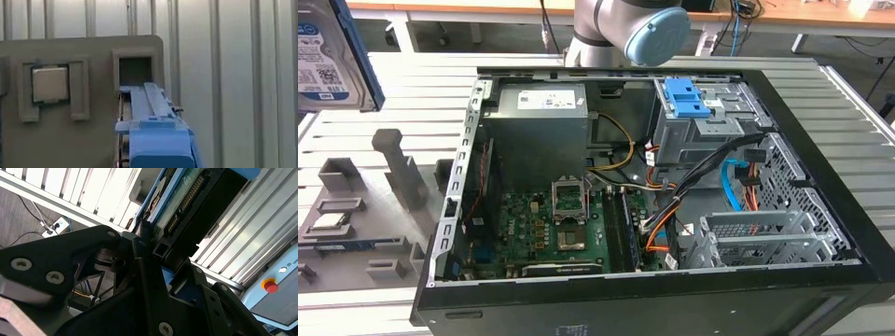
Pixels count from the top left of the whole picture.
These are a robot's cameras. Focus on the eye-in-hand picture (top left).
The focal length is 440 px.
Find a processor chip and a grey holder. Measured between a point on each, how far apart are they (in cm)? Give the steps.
Processor chip: at (50, 84), depth ≈ 40.5 cm
Grey holder: at (62, 157), depth ≈ 41.2 cm
Difference in the image plane ≈ 7.0 cm
Depth difference = 41.2 - 40.5 = 0.7 cm
Distance = √(difference in the image plane² + depth difference²) = √(7.0² + 0.7²) = 7.0 cm
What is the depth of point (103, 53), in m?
0.414
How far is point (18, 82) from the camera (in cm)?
40.6
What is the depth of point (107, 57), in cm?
41.3
